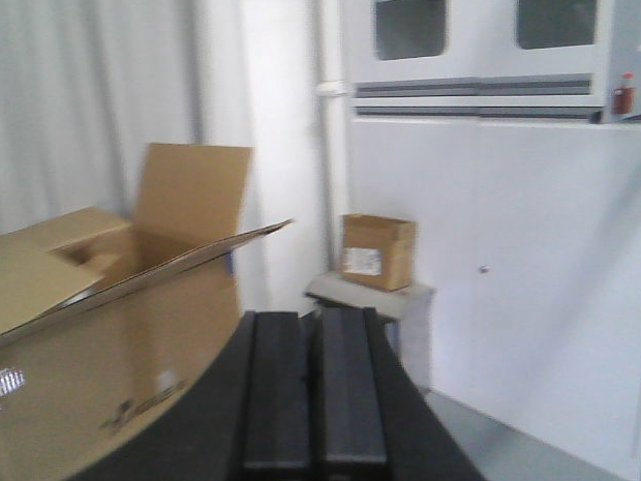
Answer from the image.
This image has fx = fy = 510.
(1) Next, the distance between the surface at [199, 406] and the surface at [385, 344]. Report lengths in m.
Solution: 0.04
(2) How far back from the lens is the surface at [126, 206] in m?
Solution: 1.49
(3) How far is the surface at [126, 206] away from the surface at [356, 78] in m?
Solution: 0.78
